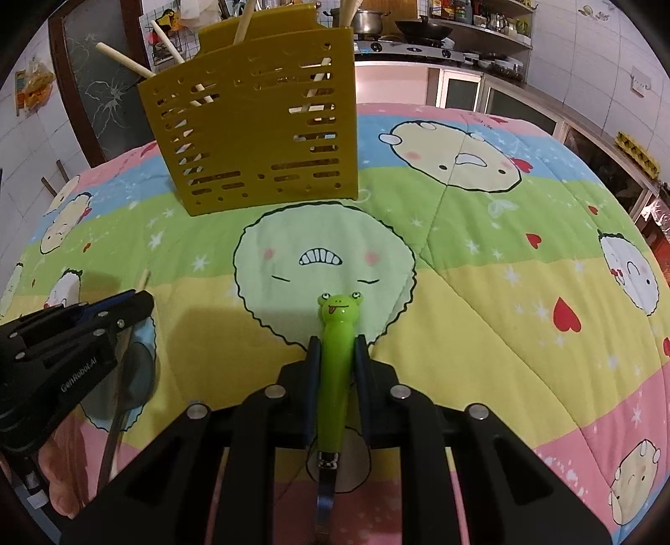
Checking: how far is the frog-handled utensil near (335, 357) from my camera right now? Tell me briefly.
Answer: Close to 11.0 cm.
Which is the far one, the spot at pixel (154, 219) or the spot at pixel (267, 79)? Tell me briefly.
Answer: The spot at pixel (154, 219) is deeper.
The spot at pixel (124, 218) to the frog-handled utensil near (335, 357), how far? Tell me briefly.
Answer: approx 27.7 cm
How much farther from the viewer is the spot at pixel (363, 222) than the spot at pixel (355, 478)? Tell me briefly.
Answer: About 8.9 cm further away.
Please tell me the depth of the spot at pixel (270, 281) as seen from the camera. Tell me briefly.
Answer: That's 15.2 cm.
